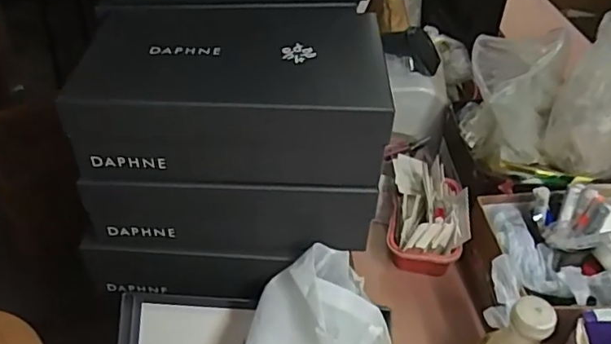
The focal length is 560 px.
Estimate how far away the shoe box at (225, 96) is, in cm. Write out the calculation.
Endpoints: (57, 98), (392, 96)
Actual size ≈ 35.1 cm
Apparent size = √((392 - 57)² + (98 - 96)²) = 335 px
Distance from the camera = focal length · actual size / apparent size = 560 · 35.1 / 335 = 58.7 cm
